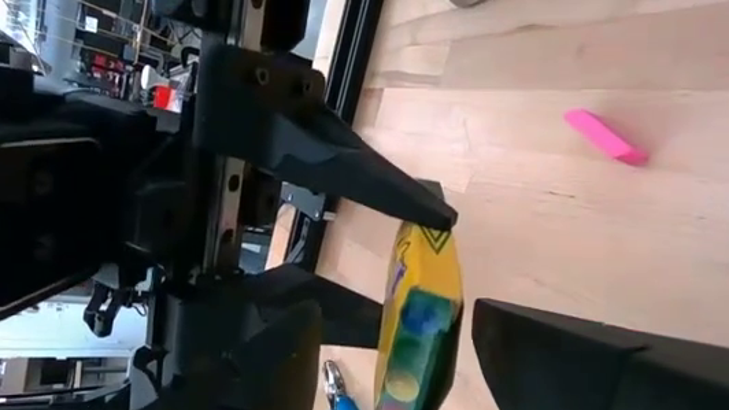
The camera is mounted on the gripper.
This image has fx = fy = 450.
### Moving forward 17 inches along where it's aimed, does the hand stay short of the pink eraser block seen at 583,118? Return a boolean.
false

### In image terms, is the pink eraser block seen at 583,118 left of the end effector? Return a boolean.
false

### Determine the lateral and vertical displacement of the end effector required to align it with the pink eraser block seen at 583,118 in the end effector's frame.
right: 5.2 inches, up: 1.2 inches

